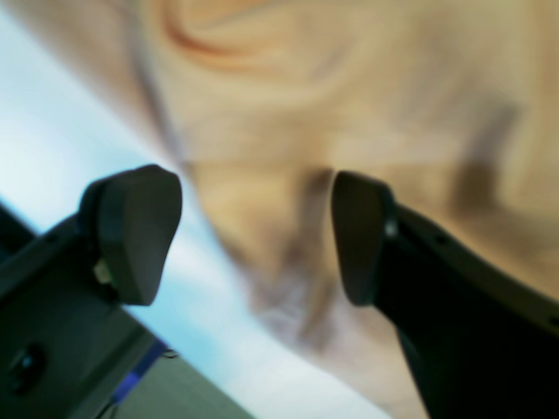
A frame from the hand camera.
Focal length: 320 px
the blurred T-shirt at pixel column 339, row 87–the spot at pixel column 368, row 344 distance: 0.117 m
the spot at pixel column 120, row 58 depth value: 0.131 m
Euclidean the spot at pixel column 21, row 262–the spot at pixel column 420, row 46: 0.140 m
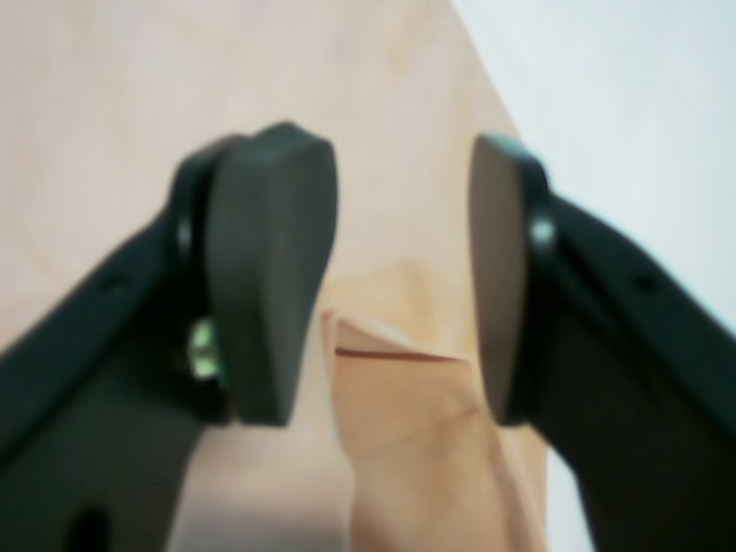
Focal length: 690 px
the spot at pixel column 263, row 78–the spot at pixel column 687, row 221 distance: 0.176 m
the spot at pixel column 584, row 106 depth value: 0.267 m
Euclidean the spot at pixel column 619, row 121–the spot at pixel column 584, row 106: 0.016 m
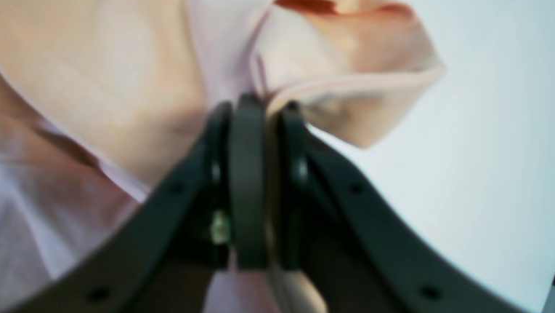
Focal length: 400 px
the spot at pixel column 143, row 60–the spot at pixel column 158, row 38 distance: 0.011 m
the spot at pixel column 49, row 6 depth value: 0.161 m
Euclidean the spot at pixel column 90, row 59–the spot at pixel column 405, row 268: 0.144 m
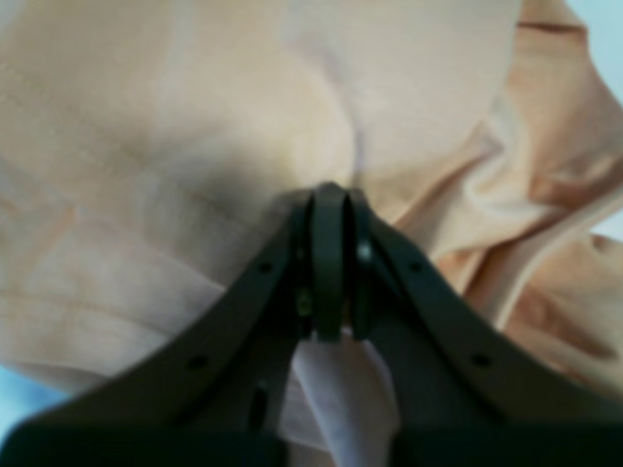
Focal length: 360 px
the spot at pixel column 428, row 322–the spot at pixel column 215, row 345 distance: 0.039 m
the spot at pixel column 440, row 347 depth value: 0.060 m
Euclidean the spot at pixel column 261, row 274–the spot at pixel column 226, row 349: 0.024 m
